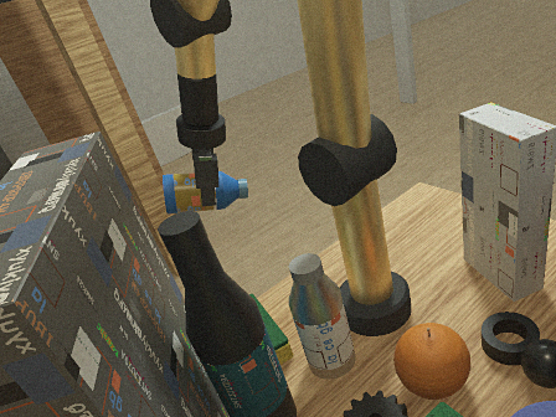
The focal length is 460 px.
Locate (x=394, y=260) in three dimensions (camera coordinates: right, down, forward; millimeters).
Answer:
(153, 68, 596)

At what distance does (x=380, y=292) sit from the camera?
1.571 ft

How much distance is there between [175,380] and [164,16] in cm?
40.9

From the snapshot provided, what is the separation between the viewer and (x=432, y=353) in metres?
0.381

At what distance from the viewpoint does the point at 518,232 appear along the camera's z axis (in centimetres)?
43.5

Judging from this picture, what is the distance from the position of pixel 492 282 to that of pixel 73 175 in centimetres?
44.3

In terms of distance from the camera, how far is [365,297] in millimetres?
484

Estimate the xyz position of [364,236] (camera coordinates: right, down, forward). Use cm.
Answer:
(8.4, 2.7, 44.3)

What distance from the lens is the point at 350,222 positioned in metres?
0.437

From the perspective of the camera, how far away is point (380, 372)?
45.0 centimetres

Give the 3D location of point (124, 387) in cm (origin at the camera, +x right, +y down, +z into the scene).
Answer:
(-8.0, 9.4, 24.5)

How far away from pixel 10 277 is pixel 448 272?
476 mm

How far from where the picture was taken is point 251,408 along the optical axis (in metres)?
0.389

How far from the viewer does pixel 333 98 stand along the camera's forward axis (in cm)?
37.3

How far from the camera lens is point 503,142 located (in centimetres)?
41.2
